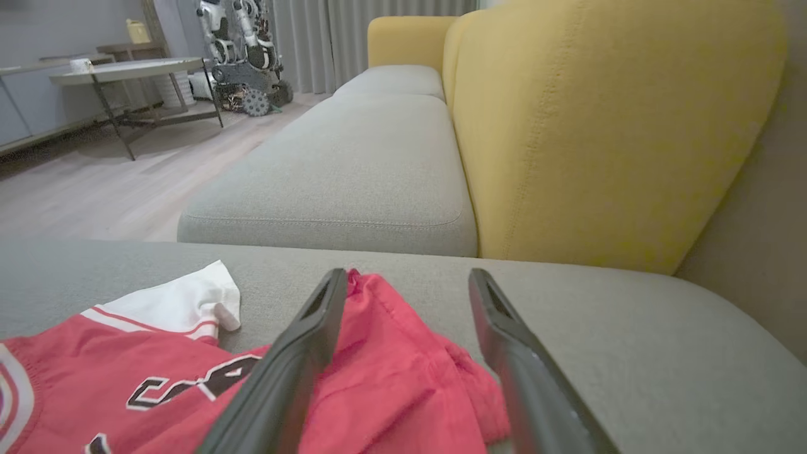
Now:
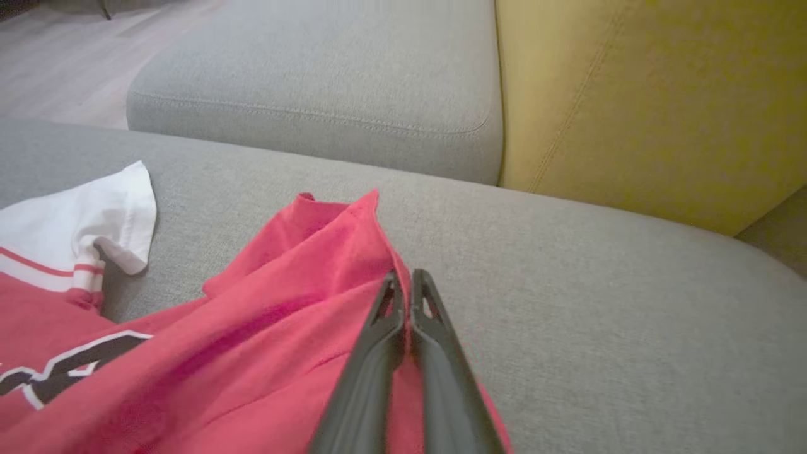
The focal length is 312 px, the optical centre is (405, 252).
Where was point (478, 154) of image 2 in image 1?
[459, 238]
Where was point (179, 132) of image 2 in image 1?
[224, 243]
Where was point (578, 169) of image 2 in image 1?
[533, 240]
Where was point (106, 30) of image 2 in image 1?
[131, 169]
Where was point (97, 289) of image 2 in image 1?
[216, 337]
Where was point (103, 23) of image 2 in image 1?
[128, 163]
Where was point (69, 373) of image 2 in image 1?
[226, 375]
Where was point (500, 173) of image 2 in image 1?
[477, 248]
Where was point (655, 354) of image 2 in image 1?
[601, 348]
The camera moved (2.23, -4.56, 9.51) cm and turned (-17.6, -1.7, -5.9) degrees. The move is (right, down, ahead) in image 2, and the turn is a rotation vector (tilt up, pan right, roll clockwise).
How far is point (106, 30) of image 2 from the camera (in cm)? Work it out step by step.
In image 1: (131, 169)
Lens distortion: too large to triangulate
Depth ≈ 132.8 cm
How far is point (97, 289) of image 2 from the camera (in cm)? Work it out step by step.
In image 1: (216, 337)
Lens distortion: too large to triangulate
Depth ≈ 16.4 cm
